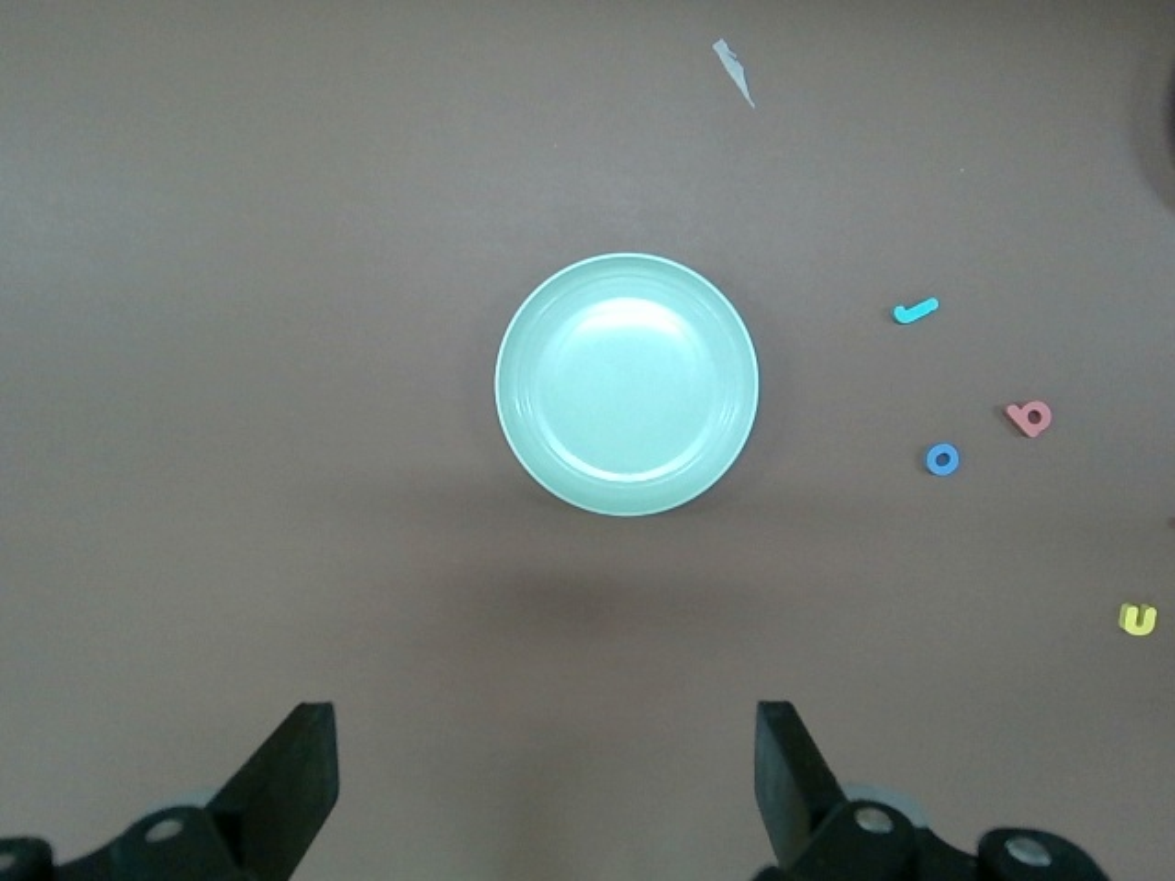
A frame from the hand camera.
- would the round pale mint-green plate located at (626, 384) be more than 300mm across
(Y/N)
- N
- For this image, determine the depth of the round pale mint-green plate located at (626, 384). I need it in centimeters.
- around 55.5cm
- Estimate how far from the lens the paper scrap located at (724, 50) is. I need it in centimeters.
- around 52.1cm
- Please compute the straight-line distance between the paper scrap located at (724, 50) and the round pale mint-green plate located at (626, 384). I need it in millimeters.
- around 256mm
